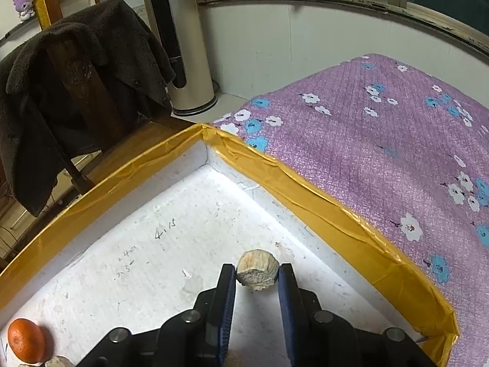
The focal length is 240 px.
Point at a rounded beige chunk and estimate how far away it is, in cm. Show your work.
Pixel: (258, 266)
Edges: (250, 287), (265, 250)
Span in the image = √((265 - 250)² + (287 - 250)²) = 40 px
Physical span ≈ 2.1 cm
Depth = focal length × physical span / span in the image = 240 × 2.1 / 40 = 12.6 cm
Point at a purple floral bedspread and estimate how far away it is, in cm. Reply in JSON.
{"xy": [453, 184], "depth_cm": 17.7}
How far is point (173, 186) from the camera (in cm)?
18.0
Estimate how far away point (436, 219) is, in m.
0.154
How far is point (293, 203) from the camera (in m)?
0.143
